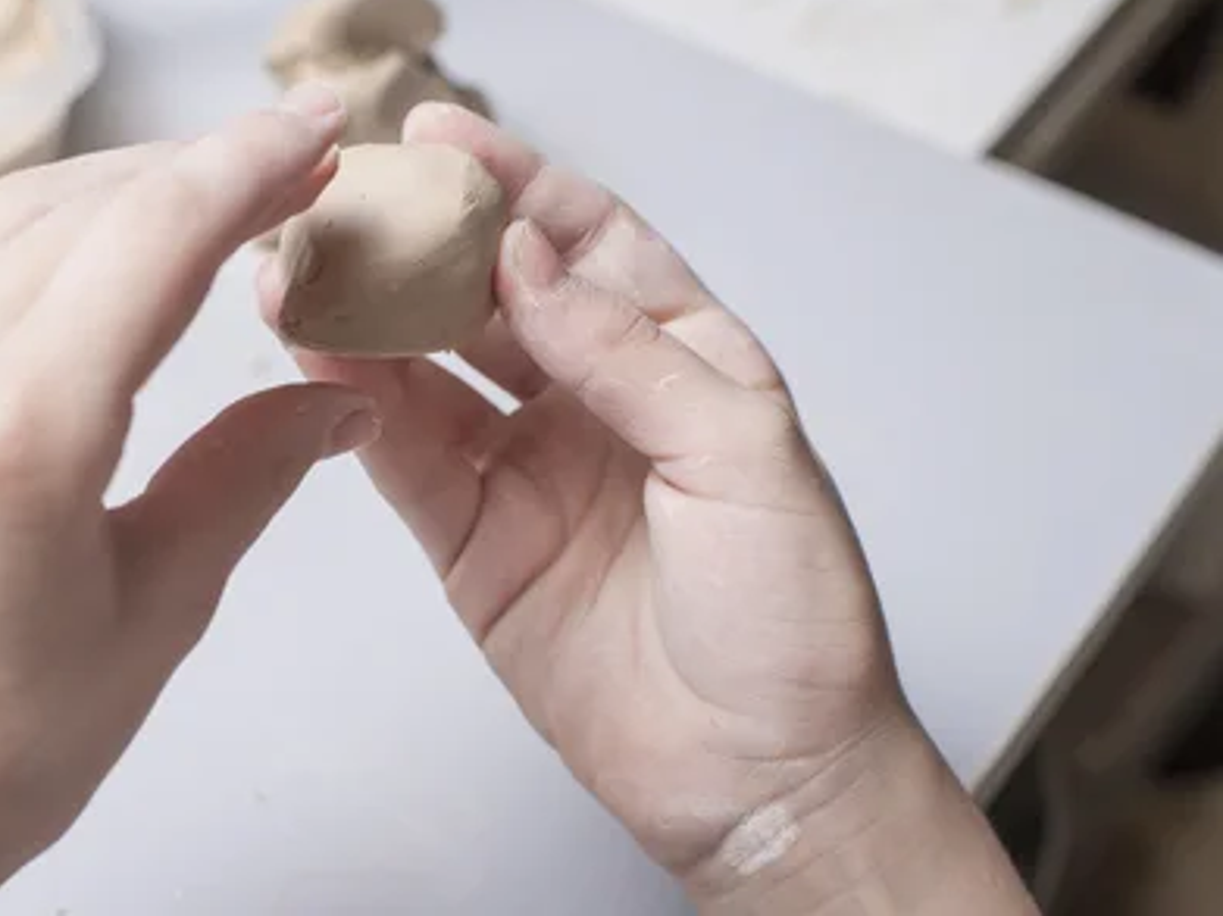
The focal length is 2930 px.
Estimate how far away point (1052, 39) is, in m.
0.775
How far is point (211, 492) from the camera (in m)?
0.501
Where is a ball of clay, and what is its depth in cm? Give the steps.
Pixel: (392, 254)
Edges: (289, 342), (489, 176)
Span in the image = sqrt((489 - 289)^2 + (342 - 176)^2) = 260 px
Physical span ≈ 4.8 cm
Depth = focal length * physical span / span in the image = 2930 * 4.8 / 260 = 54.1 cm
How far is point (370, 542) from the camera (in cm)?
61.9
